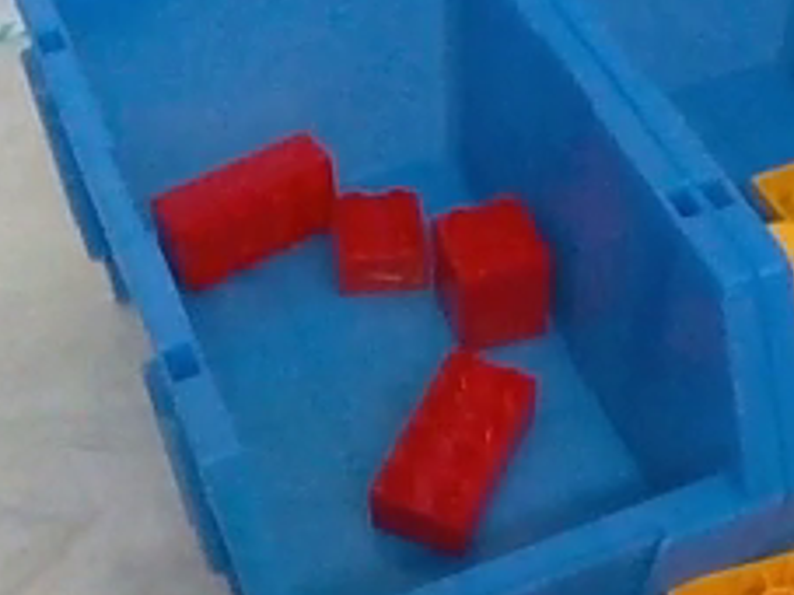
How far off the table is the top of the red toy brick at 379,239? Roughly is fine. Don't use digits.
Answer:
Twenty-five millimetres.
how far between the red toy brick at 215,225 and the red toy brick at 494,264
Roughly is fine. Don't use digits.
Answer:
One hundred two millimetres.
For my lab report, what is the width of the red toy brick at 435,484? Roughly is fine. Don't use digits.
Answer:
Thirty-three millimetres.
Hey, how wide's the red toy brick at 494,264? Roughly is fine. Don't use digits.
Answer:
Thirty-nine millimetres.
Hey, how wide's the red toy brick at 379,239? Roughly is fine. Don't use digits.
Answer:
Thirty-two millimetres.
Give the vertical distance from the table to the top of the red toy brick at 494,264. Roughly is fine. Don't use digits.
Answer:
Forty-three millimetres.
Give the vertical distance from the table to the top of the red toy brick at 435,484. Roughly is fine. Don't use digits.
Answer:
Twenty-six millimetres.
